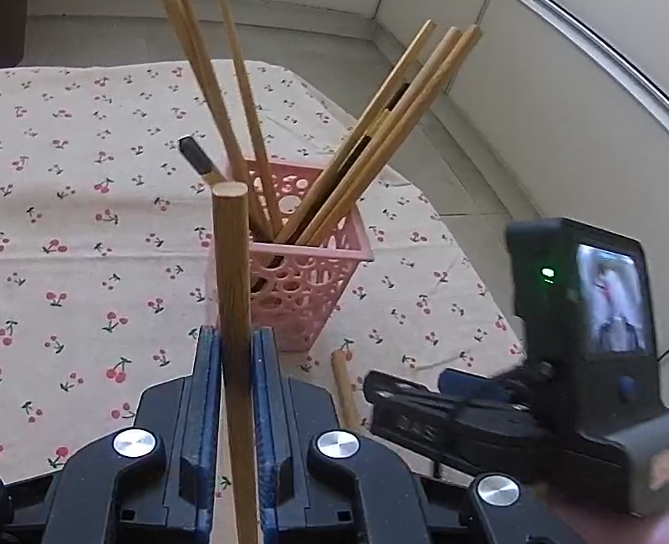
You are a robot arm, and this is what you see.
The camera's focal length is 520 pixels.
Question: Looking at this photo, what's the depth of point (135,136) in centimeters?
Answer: 41.8 centimeters

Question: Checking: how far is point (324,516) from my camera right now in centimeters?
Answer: 6.9 centimeters

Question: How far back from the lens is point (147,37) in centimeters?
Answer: 105.8 centimeters

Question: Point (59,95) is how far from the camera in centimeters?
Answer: 42.0 centimeters

